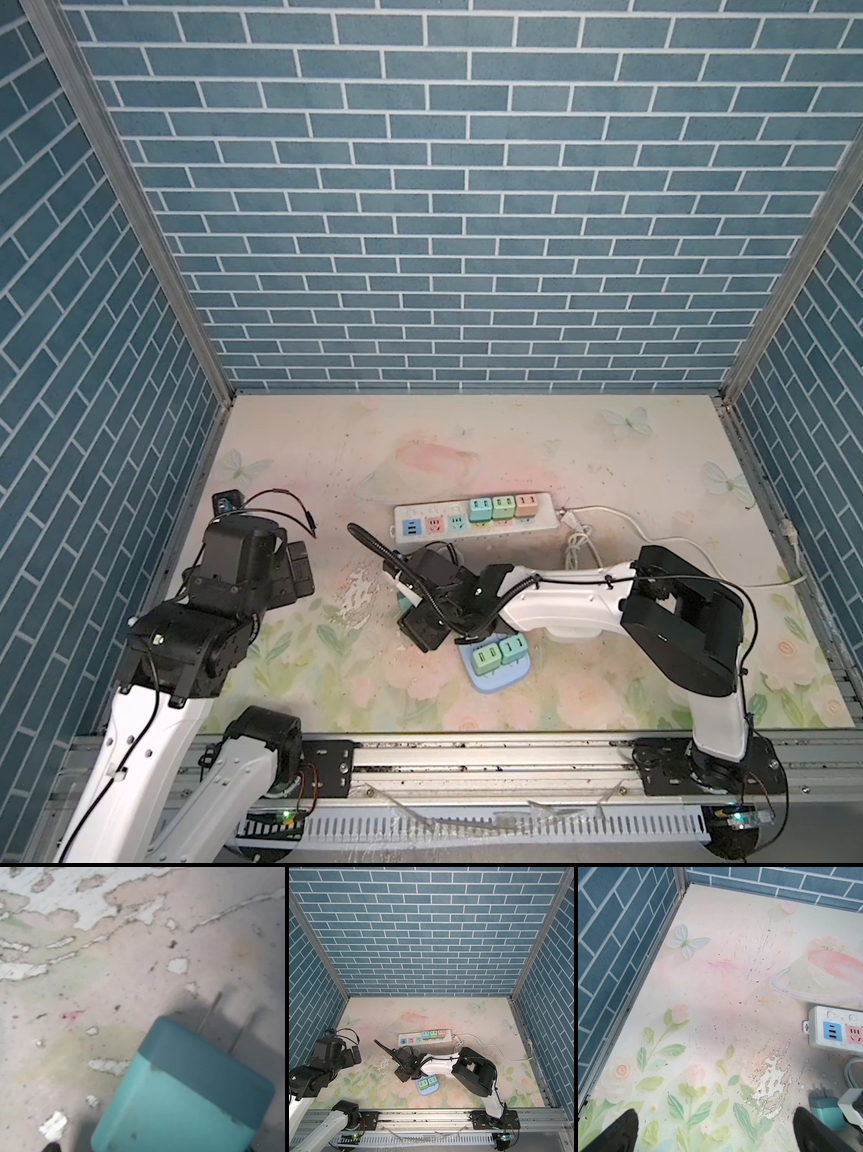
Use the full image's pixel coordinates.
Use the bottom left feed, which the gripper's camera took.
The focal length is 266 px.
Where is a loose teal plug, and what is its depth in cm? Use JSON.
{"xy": [183, 1115], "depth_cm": 7.7}
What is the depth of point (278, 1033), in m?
0.101
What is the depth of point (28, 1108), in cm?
10.7
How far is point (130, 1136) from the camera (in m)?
0.079
